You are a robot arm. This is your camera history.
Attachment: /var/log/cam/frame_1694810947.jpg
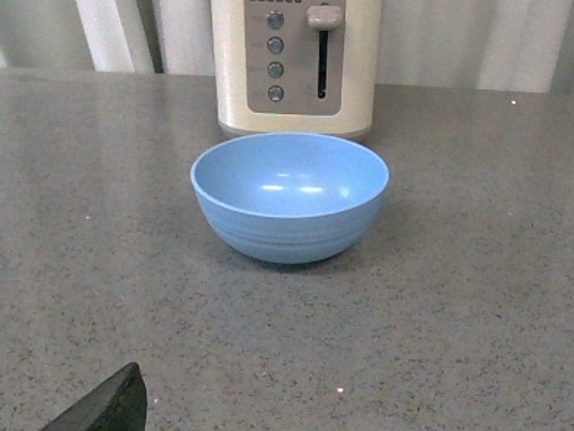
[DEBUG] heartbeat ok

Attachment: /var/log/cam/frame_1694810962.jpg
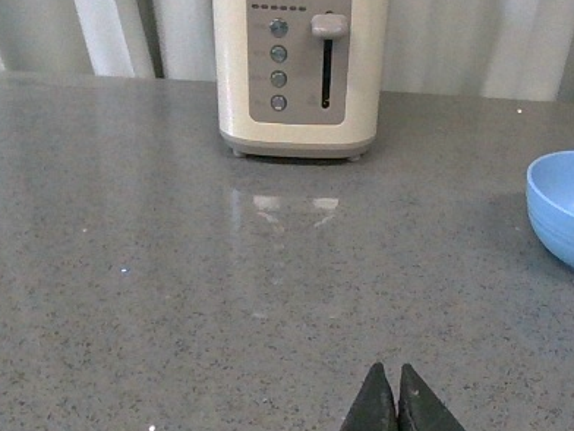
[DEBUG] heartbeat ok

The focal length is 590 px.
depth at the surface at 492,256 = 43 centimeters.
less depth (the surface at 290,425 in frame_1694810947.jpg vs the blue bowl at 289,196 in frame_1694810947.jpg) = The surface at 290,425 in frame_1694810947.jpg.
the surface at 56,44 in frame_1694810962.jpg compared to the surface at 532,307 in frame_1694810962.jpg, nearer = The surface at 532,307 in frame_1694810962.jpg.
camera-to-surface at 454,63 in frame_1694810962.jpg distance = 78 centimeters.
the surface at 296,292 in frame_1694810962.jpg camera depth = 40 centimeters.
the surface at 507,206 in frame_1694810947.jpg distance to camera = 50 centimeters.
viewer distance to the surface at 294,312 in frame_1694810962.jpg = 37 centimeters.
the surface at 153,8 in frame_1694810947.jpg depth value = 82 centimeters.
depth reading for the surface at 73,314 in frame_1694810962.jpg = 37 centimeters.
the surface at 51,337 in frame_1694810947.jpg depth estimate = 35 centimeters.
